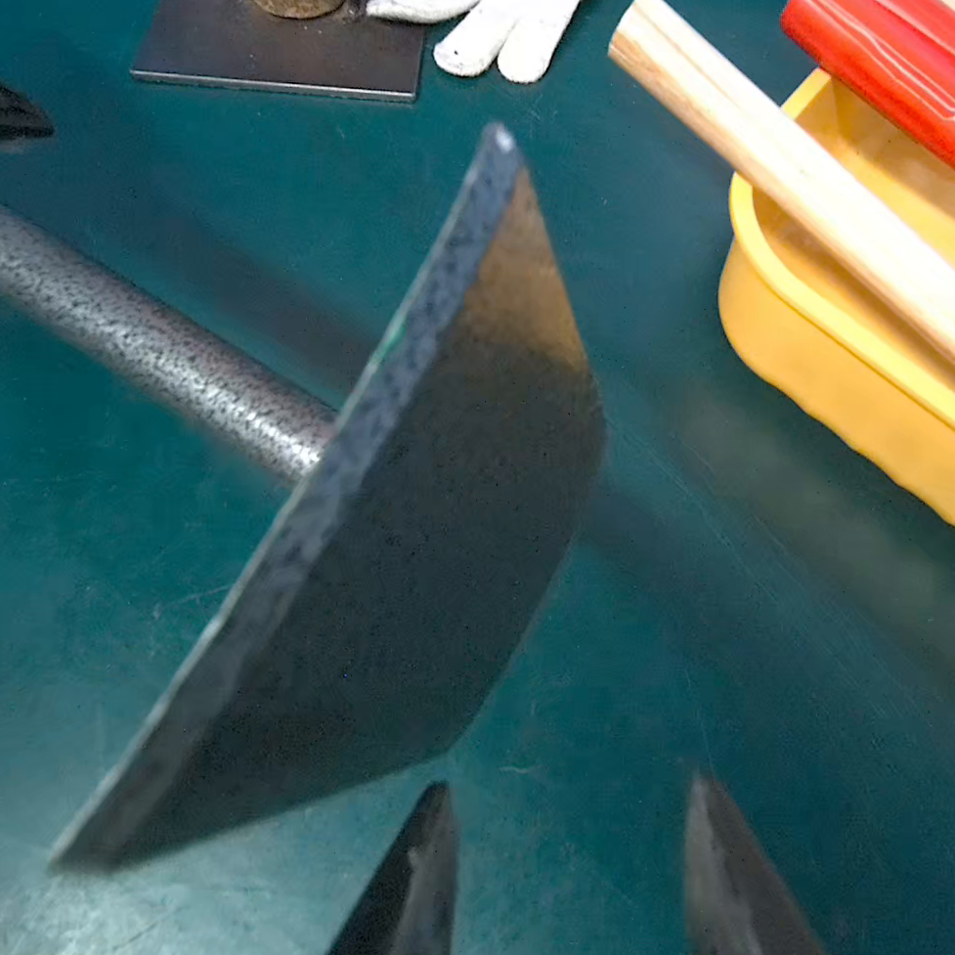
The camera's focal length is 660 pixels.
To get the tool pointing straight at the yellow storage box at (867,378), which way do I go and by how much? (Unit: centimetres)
right by 10.9 cm; up by 1.2 cm

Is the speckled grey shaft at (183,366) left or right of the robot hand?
left

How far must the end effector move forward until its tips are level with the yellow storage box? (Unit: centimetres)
roughly 16.1 cm

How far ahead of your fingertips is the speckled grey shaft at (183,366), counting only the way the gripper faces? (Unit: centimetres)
roughly 9.2 cm

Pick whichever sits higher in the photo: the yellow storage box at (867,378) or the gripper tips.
the yellow storage box at (867,378)

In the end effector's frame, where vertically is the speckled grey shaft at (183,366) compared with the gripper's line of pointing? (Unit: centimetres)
up by 3.8 cm

